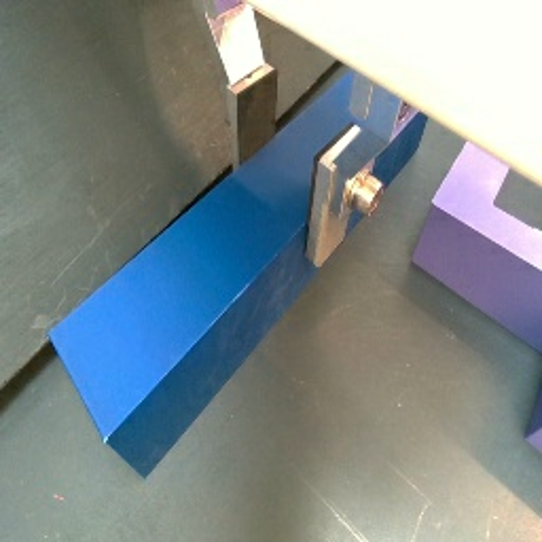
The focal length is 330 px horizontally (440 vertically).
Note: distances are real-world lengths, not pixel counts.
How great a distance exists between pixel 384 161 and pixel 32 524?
0.197m

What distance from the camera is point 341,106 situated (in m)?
0.186

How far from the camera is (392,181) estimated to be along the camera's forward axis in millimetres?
191

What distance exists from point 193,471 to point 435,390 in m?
0.098

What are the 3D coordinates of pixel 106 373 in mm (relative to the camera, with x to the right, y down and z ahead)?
(-54, 26, 113)

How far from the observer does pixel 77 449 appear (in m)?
0.126

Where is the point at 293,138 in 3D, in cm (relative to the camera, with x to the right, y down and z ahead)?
(1.5, -5.3, 17.3)

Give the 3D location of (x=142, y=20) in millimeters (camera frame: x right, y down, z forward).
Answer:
(-60, -93, 161)

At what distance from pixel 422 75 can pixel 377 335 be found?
0.098 metres

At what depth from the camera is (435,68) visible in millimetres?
61

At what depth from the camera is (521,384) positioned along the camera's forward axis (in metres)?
0.133

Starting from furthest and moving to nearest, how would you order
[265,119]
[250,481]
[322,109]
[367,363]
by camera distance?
[322,109] → [265,119] → [367,363] → [250,481]

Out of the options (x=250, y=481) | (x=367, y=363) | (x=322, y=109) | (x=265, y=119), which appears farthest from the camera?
(x=322, y=109)

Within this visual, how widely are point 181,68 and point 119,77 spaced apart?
32 millimetres

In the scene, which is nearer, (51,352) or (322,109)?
(51,352)

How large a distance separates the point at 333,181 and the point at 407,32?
6.1cm

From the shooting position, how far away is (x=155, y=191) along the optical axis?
0.162m

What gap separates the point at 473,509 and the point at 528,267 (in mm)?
70

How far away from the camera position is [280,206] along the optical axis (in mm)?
151

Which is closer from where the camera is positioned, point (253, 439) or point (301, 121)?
point (253, 439)

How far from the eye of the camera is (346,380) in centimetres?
13.6

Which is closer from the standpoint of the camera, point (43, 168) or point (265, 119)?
point (43, 168)

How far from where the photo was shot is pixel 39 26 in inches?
5.40
